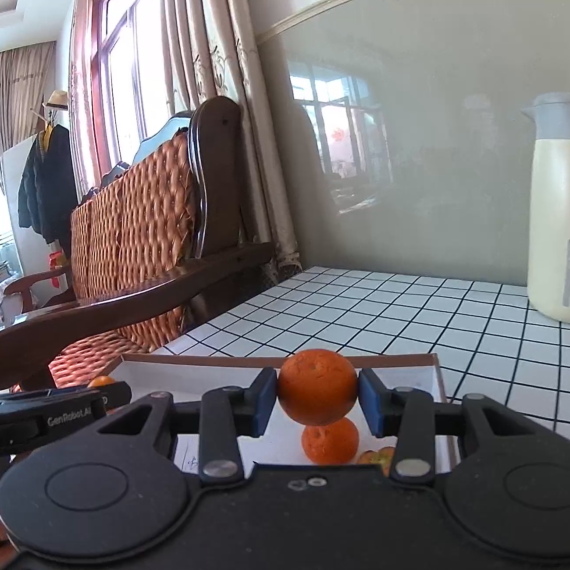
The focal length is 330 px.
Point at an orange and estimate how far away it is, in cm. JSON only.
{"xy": [317, 382], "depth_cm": 12.3}
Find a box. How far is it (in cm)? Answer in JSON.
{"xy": [188, 376], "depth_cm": 30.4}
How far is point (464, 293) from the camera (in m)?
0.44
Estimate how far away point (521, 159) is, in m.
0.39
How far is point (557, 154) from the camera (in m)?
0.26
